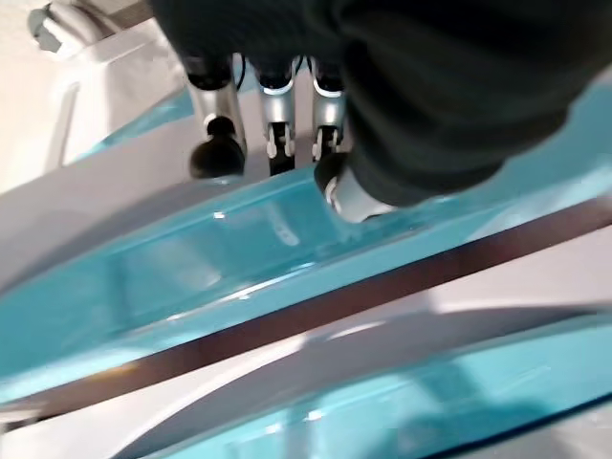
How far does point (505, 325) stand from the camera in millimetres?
115

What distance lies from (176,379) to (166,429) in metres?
0.020

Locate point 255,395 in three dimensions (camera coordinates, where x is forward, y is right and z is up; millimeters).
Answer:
(123, -19, -60)

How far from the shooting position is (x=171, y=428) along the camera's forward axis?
124 mm

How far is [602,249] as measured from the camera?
0.384 ft

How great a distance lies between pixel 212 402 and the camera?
4.93 inches

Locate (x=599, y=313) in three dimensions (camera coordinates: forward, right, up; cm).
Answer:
(10.8, 10.8, -2.2)

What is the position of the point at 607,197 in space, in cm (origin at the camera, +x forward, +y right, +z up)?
(12.6, 13.0, 2.3)

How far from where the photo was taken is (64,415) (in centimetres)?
14.0

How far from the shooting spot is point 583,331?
0.103 m

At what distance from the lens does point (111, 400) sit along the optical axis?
0.137m

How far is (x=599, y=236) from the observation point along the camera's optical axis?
4.70 inches

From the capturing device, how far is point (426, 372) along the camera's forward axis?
105 mm
